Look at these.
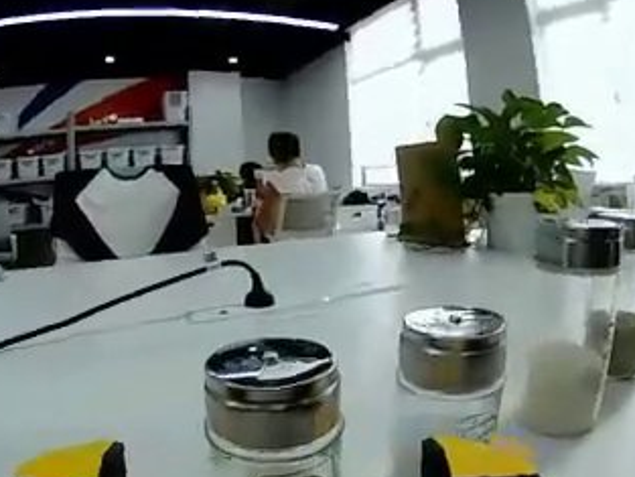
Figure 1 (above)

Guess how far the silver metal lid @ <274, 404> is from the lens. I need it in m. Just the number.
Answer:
0.111
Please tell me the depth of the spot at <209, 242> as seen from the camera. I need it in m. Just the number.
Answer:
2.782
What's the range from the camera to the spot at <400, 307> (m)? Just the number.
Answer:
0.499
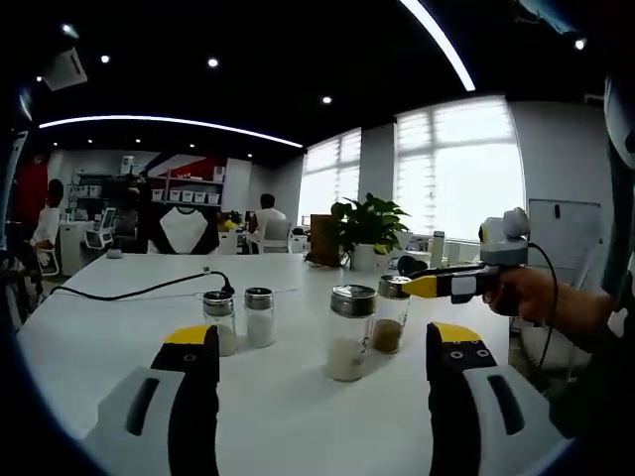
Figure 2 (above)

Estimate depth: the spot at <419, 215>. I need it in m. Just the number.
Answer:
2.359
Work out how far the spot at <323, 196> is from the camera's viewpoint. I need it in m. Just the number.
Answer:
3.847
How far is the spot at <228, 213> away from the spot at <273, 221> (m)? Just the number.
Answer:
1.066
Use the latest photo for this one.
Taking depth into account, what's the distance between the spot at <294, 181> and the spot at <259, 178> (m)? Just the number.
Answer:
1.221
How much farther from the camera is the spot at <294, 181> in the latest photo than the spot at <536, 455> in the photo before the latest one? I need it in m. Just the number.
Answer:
4.427
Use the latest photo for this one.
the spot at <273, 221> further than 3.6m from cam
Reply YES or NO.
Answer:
NO
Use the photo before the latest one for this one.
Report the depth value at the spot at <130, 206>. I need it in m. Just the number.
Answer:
1.171
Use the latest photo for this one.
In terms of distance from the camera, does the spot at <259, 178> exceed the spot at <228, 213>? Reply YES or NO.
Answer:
YES
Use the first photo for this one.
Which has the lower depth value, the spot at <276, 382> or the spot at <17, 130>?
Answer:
spot at <276, 382>
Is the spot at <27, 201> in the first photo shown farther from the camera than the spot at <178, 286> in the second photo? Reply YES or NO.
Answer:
YES
